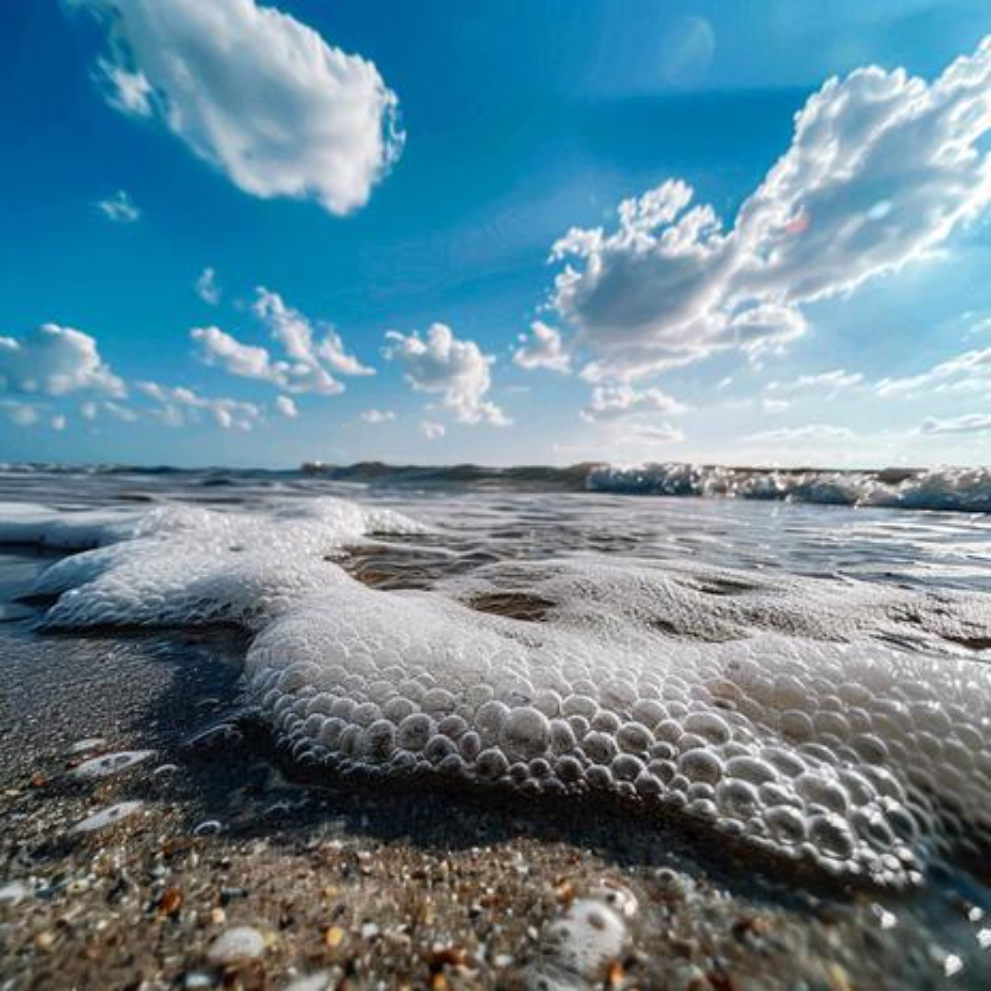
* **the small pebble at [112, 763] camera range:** 0.158 metres
